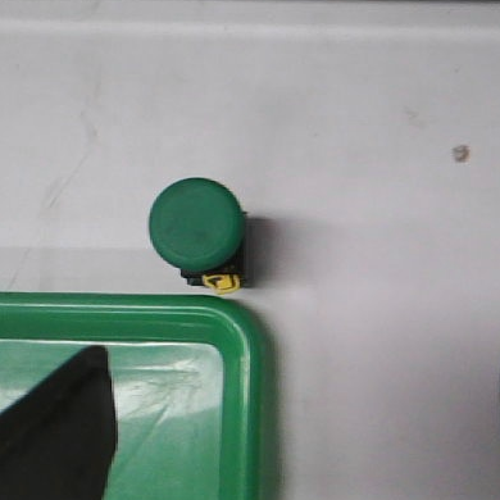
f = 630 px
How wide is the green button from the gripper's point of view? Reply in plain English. The green button: about 1.5 inches.
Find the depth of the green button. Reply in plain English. Roughly 9.9 inches from the viewpoint.
